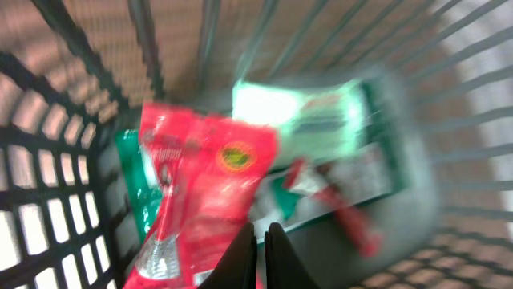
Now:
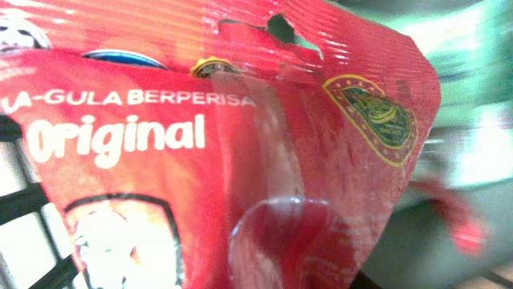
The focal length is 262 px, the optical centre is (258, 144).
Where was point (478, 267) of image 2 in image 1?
[372, 266]
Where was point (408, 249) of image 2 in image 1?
[320, 252]
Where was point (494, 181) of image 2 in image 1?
[374, 201]
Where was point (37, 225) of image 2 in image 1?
[62, 208]
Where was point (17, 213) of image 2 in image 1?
[54, 198]
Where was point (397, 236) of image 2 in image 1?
[311, 242]
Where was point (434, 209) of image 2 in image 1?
[336, 221]
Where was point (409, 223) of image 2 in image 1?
[319, 232]
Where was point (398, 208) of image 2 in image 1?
[310, 220]
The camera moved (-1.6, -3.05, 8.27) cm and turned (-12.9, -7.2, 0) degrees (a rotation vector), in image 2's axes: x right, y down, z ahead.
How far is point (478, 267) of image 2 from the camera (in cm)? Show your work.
Match in image 1: (372, 266)
Lens distortion: small
Without the rotation = (372, 266) rotated by (12.9, 7.2, 0) degrees = (403, 205)
Parallax in x = 403 - 478 = -75 px
Pixels from centre = 403 - 258 = 145 px
Depth = (focal length * move right - pixels from centre * move ahead) / parallax = (262 * (-1.6) - 145 * 8.27) / (-75) = (-419.2 - 1199.15) / (-75) = -1618.35 / (-75) = 21.6 cm
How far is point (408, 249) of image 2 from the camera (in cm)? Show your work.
Match in image 1: (320, 252)
Lens distortion: small
Without the rotation = (320, 252) rotated by (12.9, 7.2, 0) degrees = (351, 190)
Parallax in y = 190 - 249 = -59 px
Pixels from centre = 190 - 144 = 46 px
Depth = (focal length * move down - pixels from centre * move ahead) / parallax = (262 * (-3.05) - 46 * 8.27) / (-59) = (-799.1 - 380.42) / (-59) = -1179.52 / (-59) = 20.0 cm
